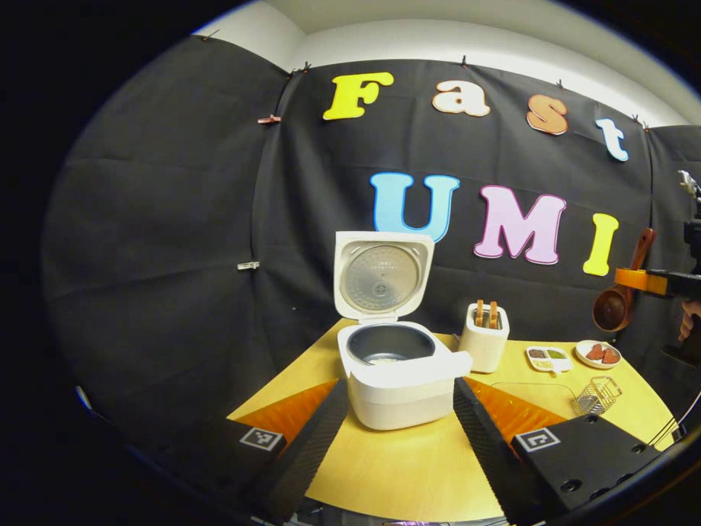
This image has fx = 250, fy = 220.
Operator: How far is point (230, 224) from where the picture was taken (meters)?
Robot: 0.890
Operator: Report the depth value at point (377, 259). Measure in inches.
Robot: 22.1
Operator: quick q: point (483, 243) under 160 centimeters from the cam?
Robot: Yes.
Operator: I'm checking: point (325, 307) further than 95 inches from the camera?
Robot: No.
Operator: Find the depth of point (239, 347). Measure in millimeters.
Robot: 940
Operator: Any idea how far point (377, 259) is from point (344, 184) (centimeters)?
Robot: 50.5
